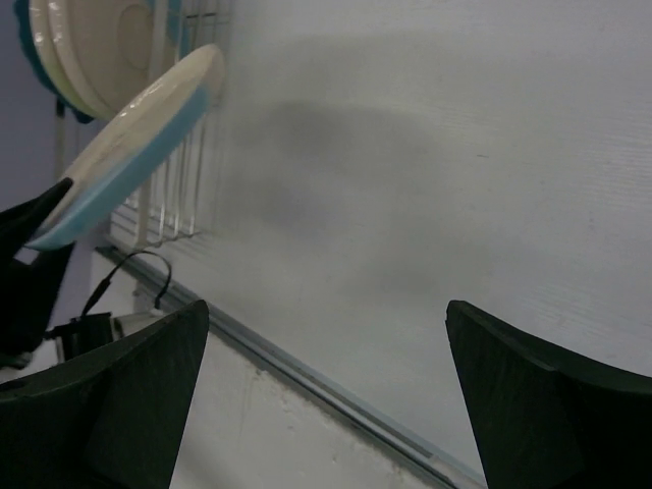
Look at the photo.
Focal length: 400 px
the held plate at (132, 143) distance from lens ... 0.26 m
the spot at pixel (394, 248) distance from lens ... 0.39 m
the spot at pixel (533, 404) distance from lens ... 0.09 m
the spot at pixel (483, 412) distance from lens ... 0.11 m
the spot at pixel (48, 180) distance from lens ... 0.74 m
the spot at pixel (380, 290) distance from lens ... 0.40 m
